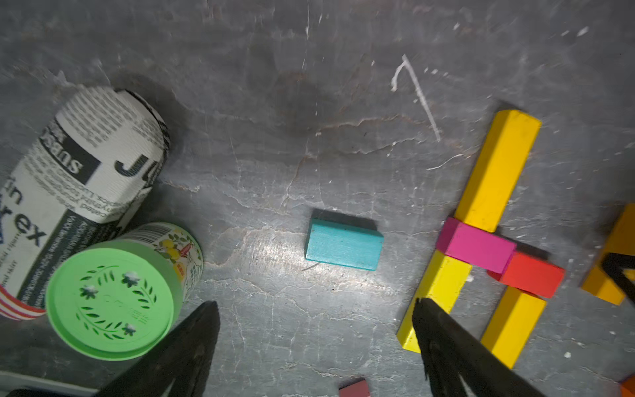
(1) how far from the teal block are the gripper tips right now
(in centimetres)
Solution: 8.4
(2) Could you estimate how far the green-lidded can is from the fingertips of the gripper? (in centimetres)
Solution: 12.1
